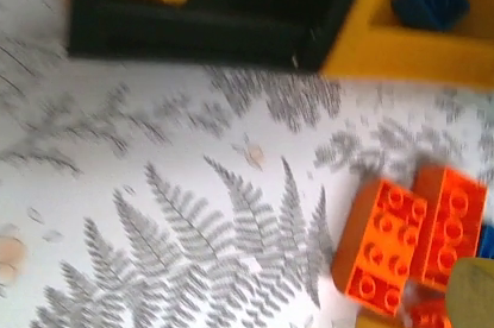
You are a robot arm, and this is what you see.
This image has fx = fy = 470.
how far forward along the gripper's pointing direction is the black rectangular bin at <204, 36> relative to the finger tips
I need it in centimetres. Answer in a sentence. Projected onto the approach axis, the distance from the fingertips to the black rectangular bin at <204, 36> comes to 12.8 cm.
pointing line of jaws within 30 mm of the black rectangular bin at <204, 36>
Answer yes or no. yes
